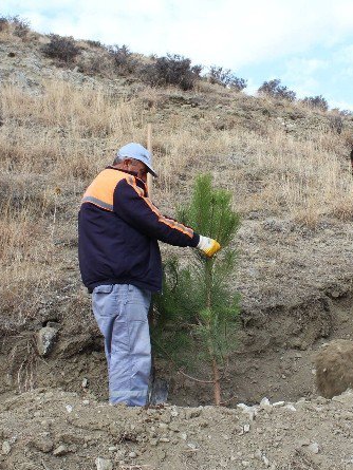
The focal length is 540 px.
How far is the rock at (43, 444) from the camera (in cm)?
260.0
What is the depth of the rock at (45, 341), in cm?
434.8
